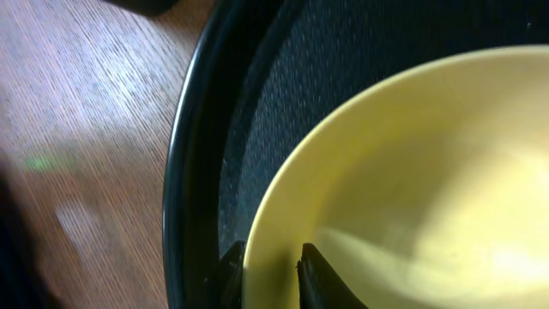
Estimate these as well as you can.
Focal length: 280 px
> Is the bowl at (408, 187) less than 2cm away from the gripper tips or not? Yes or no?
No.
